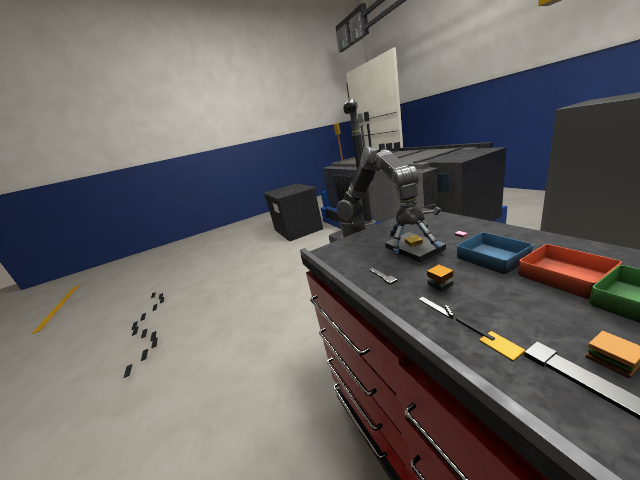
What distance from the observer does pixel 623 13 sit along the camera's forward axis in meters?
2.713

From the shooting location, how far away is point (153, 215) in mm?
5014

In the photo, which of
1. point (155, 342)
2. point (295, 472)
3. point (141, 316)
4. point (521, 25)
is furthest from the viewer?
point (521, 25)

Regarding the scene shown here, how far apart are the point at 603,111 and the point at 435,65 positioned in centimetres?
385.3

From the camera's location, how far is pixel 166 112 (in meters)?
4.721

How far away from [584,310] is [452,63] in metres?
5.239

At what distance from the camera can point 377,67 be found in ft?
13.730

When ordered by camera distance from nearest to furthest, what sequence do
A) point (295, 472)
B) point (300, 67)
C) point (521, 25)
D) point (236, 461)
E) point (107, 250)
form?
point (295, 472) < point (236, 461) < point (521, 25) < point (107, 250) < point (300, 67)

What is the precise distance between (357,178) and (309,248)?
236.8cm

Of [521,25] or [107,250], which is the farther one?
[107,250]

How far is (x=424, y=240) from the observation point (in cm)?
98.1

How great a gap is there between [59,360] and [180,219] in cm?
325.6

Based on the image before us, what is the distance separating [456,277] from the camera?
31.22 inches

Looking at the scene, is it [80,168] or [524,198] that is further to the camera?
[80,168]

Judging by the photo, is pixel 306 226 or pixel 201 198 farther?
pixel 201 198

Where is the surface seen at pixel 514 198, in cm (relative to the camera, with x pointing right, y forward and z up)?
(283.8, 376.7, 60.6)

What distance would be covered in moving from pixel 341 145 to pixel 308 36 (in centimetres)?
230.8

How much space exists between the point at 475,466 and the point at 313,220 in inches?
143.96

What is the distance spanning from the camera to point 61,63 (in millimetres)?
3987

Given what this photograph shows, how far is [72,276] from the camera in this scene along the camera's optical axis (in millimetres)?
4570

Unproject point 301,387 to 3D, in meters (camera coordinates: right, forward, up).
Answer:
(-0.117, 1.633, -0.933)

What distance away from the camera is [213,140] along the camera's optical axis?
5172 millimetres

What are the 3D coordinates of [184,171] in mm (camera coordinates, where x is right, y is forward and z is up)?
(-2652, 5054, 1341)
